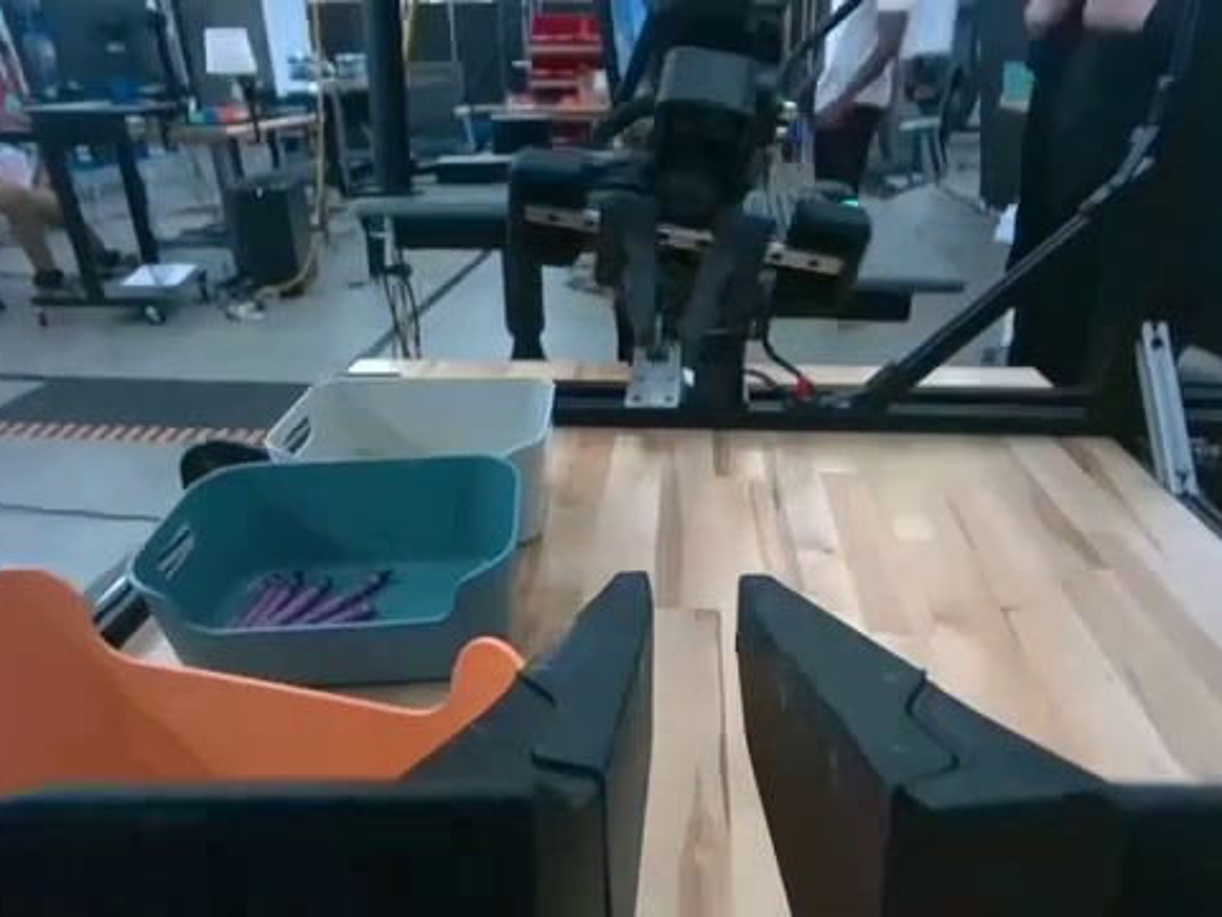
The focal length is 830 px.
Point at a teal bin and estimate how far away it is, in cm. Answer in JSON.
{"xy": [344, 520], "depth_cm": 54.6}
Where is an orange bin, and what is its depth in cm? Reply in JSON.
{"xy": [21, 711], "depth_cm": 36.1}
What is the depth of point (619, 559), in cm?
57.5
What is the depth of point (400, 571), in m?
0.552
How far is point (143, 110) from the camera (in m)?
3.527
